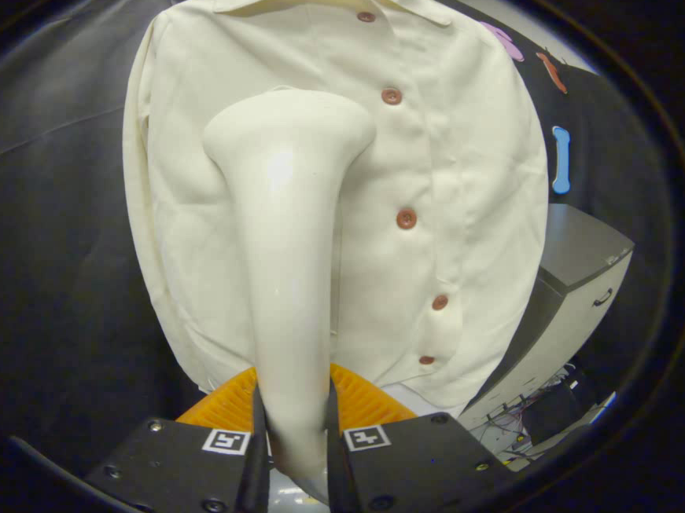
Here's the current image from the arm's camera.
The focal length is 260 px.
camera depth of the steamer located at [287, 200]: 4.0 inches
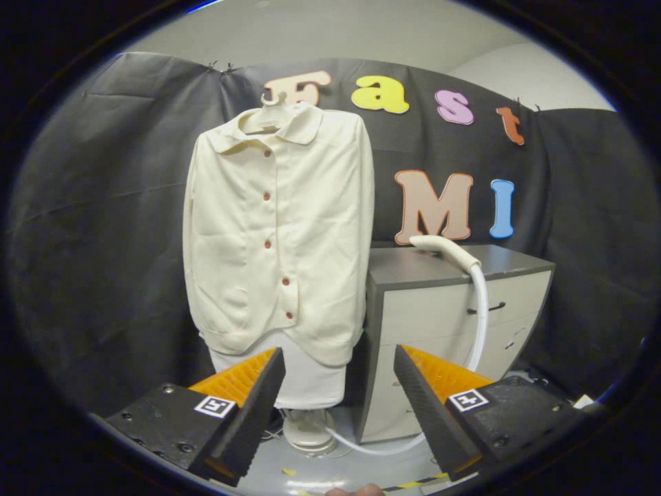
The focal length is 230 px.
camera depth of the grey cabinet located at [446, 324]: 16.2 inches
